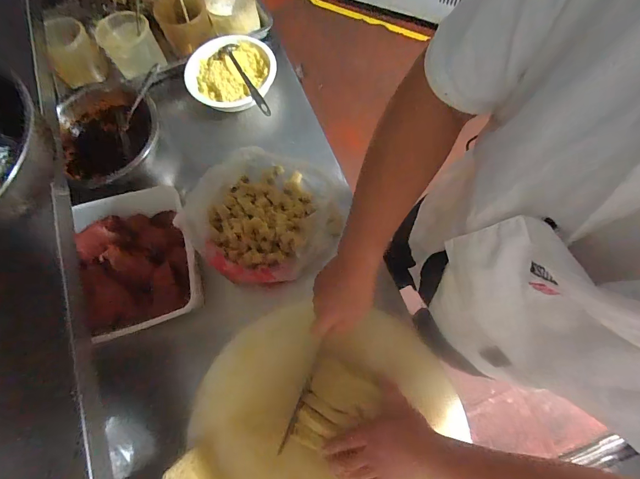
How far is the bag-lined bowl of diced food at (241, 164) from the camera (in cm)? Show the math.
Opposite edges: (208, 169), (320, 255)
True size ≈ 30.2 cm
Size in the image = sqrt((320 - 208)^2 + (255 - 169)^2) = 141 px
Focal length ≈ 340 px
Depth = focal length * true size / size in the image = 340 * 30.2 / 141 = 72.8 cm
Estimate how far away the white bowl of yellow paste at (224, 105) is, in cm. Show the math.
Opposite edges: (183, 75), (276, 75)
True size ≈ 23.5 cm
Size in the image = 276 - 183 = 93 px
Depth = focal length * true size / size in the image = 340 * 23.5 / 93 = 85.9 cm
